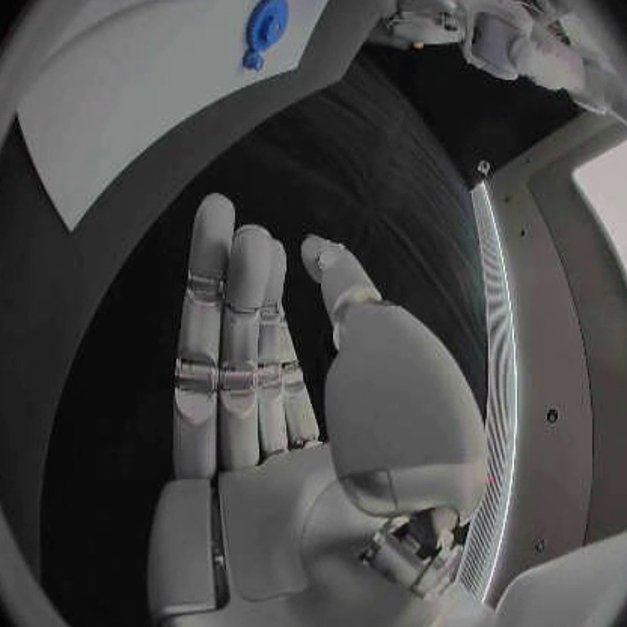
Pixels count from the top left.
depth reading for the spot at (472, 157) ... 1815 mm
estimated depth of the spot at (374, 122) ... 1052 mm
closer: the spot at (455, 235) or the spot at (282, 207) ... The spot at (282, 207)
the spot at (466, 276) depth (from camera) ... 1126 mm
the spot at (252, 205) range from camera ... 539 mm
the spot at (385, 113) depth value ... 1186 mm
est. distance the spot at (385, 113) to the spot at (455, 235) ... 884 mm
